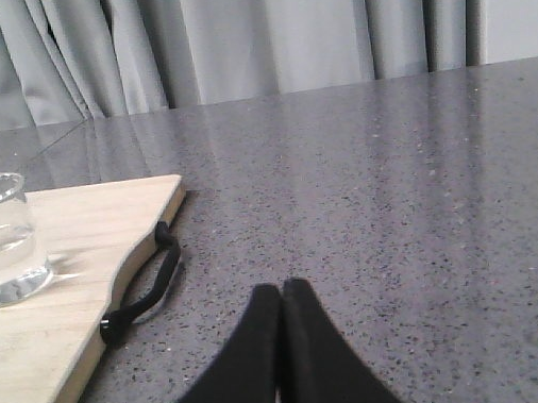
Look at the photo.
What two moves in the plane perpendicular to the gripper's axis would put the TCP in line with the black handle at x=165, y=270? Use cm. Left 6.9 centimeters, down 8.7 centimeters.
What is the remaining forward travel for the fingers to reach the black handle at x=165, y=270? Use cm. 17.0 centimeters.
